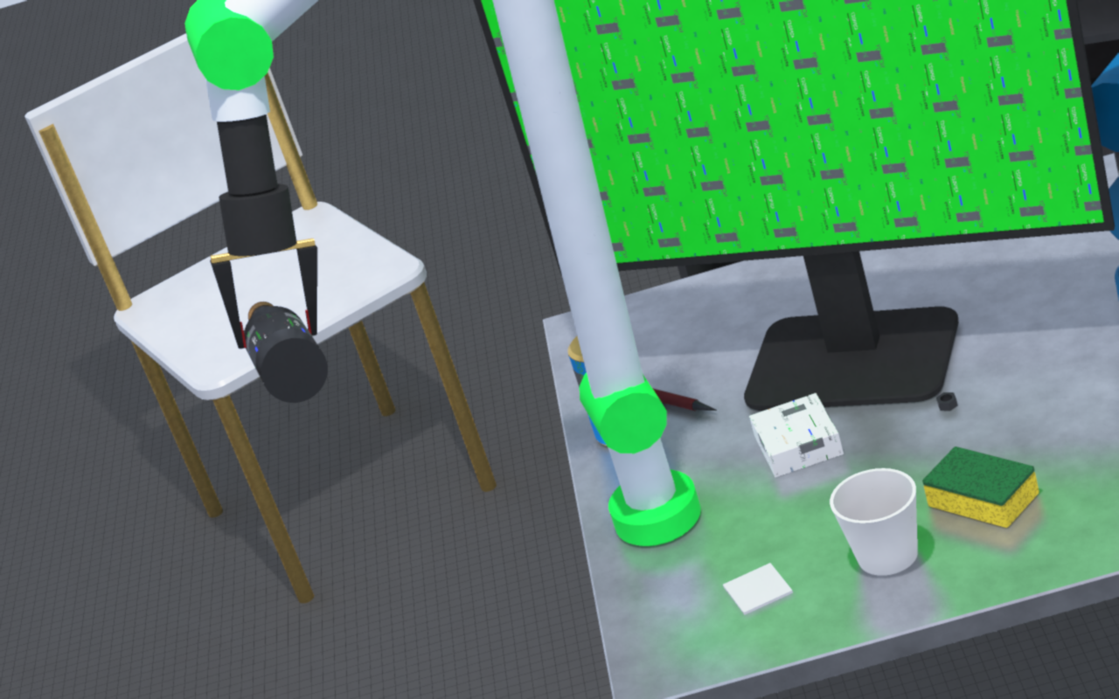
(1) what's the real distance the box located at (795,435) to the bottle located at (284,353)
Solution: 0.6m.
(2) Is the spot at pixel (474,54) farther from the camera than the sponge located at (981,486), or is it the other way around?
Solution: The spot at pixel (474,54).
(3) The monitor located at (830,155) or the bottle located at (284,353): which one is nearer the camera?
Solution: The bottle.
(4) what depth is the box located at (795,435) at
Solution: 2.4m.
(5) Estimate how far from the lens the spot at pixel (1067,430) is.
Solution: 2.3m.
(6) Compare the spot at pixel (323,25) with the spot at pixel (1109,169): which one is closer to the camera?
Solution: The spot at pixel (1109,169).
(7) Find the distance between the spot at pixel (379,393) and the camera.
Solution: 4.3m.
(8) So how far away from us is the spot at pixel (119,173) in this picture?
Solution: 3.9m.
